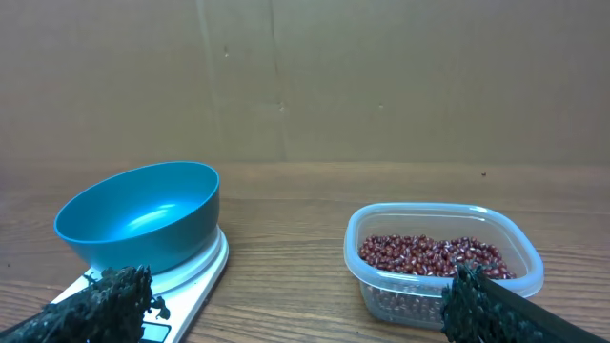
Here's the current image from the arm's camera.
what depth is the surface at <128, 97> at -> The camera is 66.9 cm from the surface at <128, 97>.
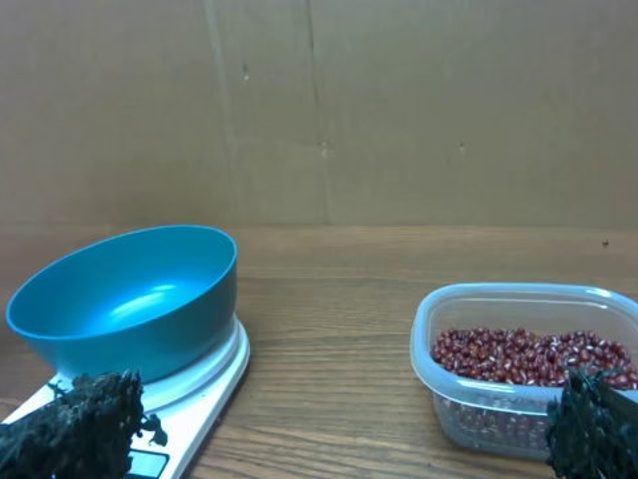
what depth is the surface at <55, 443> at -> The camera is 7.1 cm from the surface at <55, 443>.
